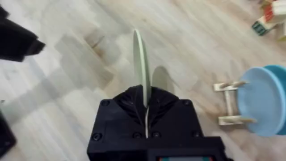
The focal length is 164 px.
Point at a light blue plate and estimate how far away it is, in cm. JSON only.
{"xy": [262, 100], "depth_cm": 26.9}
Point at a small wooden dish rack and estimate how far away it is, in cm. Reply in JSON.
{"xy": [229, 104], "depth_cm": 33.4}
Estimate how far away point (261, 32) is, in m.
0.349
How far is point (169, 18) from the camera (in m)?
0.404
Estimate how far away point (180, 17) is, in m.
0.399
